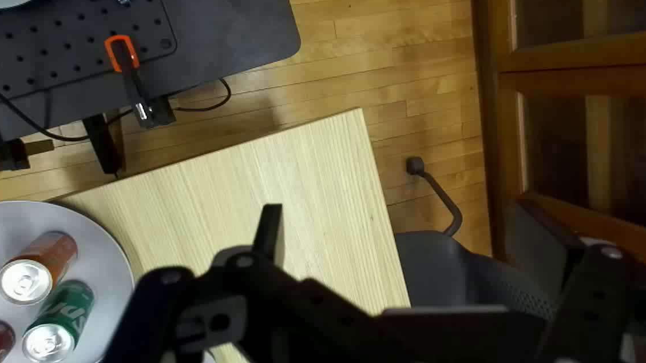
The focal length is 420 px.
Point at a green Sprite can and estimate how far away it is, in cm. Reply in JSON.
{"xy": [59, 322], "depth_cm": 48.3}
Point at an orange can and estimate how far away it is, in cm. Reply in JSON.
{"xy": [37, 267], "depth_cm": 46.5}
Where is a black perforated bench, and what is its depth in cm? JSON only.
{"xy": [222, 22], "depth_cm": 52.0}
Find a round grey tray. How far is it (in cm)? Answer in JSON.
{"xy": [110, 291], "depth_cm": 58.6}
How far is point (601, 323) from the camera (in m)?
0.080
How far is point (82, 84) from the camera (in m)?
0.497
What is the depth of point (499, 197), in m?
1.471
